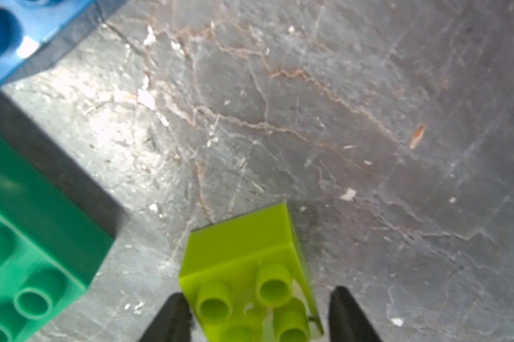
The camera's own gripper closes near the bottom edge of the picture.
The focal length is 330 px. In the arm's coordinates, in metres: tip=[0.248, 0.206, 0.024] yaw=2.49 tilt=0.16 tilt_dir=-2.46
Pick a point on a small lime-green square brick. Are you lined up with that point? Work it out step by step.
Small lime-green square brick: at (245, 274)
Going straight down, the gripper lands at: (258, 320)
Error right in the image ≈ -0.004 m
Error up in the image ≈ 0.017 m
Image right, in the arm's axes = (cos(yaw), sin(yaw)) = (cos(2.49), sin(2.49)) = (-0.795, 0.606)
Image up, in the arm's axes = (-sin(yaw), cos(yaw)) = (-0.606, -0.795)
Move = error right × image right + error up × image up = -0.004 × (-0.795, 0.606) + 0.017 × (-0.606, -0.795) = (-0.007, -0.016) m
New position = tip + move = (0.248, 0.206) + (-0.007, -0.016) = (0.241, 0.190) m
Distance to move = √((-0.007)² + (-0.016)²) = 0.017 m
Lined up (within 0.02 m)? 0.017 < 0.02, so yes
